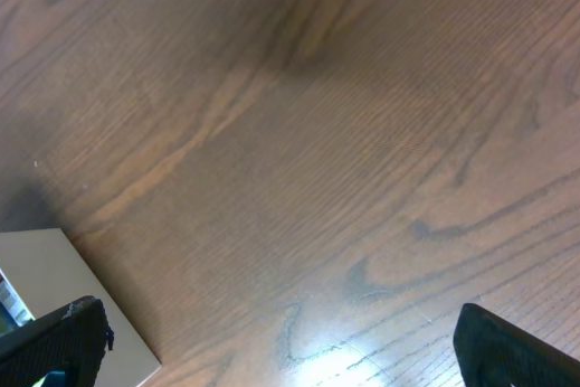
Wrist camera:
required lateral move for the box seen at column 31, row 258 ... Left
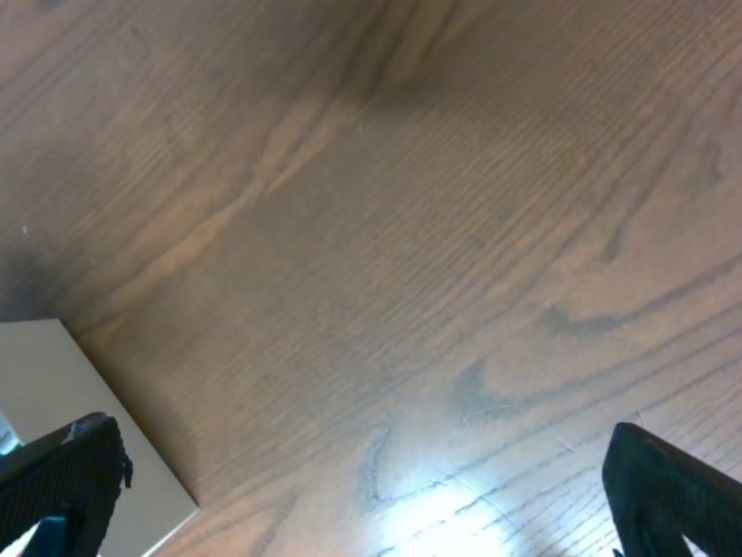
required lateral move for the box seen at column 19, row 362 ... Left
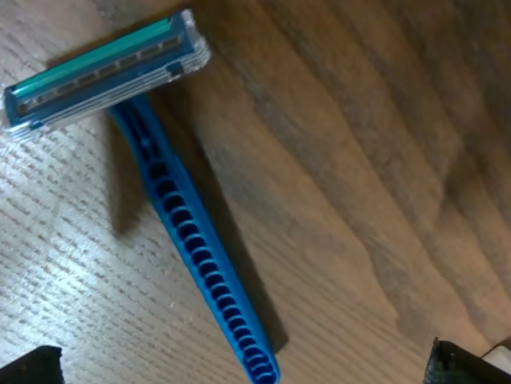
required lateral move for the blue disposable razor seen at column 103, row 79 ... Left
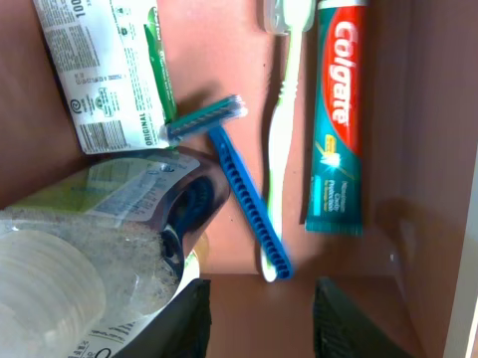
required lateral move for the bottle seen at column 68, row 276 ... Left
